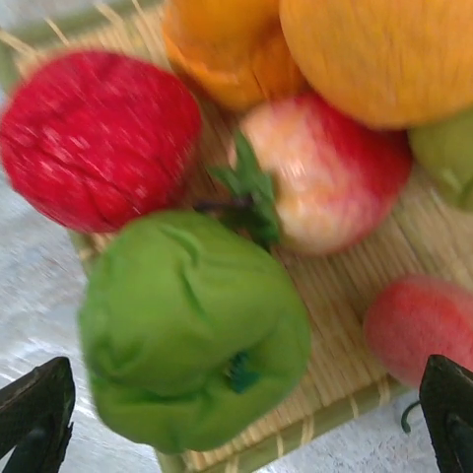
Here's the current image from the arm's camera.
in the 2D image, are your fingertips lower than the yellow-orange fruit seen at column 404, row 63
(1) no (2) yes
2
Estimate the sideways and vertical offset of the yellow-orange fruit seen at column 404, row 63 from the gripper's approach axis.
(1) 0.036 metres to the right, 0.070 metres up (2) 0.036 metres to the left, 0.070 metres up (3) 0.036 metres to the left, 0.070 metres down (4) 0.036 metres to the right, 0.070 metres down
1
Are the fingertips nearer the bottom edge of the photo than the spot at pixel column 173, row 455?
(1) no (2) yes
1
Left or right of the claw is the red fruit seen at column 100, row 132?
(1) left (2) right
1
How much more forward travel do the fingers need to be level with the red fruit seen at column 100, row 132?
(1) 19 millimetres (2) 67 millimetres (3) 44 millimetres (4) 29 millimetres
3
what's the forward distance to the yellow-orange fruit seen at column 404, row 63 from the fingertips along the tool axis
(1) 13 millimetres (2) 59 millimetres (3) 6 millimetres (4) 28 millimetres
4
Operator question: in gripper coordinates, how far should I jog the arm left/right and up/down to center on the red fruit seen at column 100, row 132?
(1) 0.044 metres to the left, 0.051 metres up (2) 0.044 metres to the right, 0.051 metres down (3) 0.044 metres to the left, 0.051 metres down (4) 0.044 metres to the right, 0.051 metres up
1
